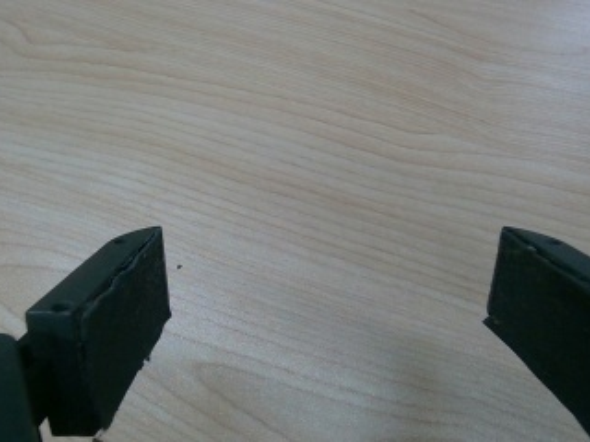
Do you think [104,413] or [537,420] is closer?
[104,413]

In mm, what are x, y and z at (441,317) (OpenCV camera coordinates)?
(49, 33, 135)

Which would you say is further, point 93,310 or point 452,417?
point 452,417

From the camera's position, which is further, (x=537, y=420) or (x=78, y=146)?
(x=78, y=146)

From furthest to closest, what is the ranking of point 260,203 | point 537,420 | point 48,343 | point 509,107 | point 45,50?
point 45,50 → point 509,107 → point 260,203 → point 537,420 → point 48,343

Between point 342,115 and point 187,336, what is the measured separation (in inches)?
4.66

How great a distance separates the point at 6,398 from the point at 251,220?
109 mm

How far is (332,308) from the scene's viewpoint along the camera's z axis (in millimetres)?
137

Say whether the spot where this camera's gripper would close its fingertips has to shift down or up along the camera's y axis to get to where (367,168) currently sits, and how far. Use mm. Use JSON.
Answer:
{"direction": "up", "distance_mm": 29}

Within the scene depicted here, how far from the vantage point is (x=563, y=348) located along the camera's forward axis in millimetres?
74

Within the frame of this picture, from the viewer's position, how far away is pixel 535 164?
17.1 centimetres

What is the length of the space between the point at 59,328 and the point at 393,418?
9.6cm

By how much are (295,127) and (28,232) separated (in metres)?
0.12

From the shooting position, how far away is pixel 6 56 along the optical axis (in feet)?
0.70

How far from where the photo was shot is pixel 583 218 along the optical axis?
0.16 meters

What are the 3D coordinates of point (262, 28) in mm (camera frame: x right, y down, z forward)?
(-18, -109, 225)

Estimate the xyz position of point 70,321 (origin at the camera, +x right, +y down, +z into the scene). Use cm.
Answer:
(-3.4, 1.5, 6.1)

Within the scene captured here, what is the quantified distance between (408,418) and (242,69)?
0.17 metres

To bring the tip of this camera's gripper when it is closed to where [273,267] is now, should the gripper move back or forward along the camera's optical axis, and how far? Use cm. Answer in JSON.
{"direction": "forward", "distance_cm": 3.3}

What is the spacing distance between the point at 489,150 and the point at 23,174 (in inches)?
7.92

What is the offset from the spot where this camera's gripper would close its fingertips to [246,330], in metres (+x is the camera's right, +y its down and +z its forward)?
(-0.024, 0.030, 0.020)

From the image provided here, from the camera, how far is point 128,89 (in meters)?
0.20

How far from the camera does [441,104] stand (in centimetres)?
19.1

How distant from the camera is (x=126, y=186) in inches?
6.50

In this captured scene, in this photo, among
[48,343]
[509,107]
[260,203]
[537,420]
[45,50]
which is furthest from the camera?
[45,50]

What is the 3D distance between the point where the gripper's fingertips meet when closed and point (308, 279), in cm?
3.4

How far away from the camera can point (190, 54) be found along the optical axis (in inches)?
8.37
